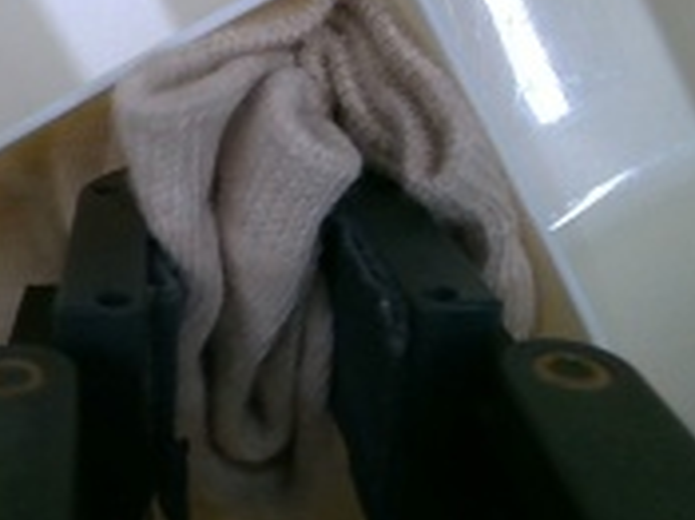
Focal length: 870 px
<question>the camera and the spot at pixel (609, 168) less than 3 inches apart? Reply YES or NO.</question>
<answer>NO.</answer>
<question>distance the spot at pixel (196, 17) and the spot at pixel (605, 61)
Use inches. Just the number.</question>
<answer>2.5</answer>
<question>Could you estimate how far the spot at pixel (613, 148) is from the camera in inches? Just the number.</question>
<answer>5.7</answer>
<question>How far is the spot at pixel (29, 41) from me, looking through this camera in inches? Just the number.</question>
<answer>4.9</answer>
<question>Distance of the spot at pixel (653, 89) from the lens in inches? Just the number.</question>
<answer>5.7</answer>
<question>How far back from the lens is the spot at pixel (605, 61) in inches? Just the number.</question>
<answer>5.6</answer>
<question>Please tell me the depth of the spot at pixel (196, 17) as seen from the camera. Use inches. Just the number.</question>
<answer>5.0</answer>
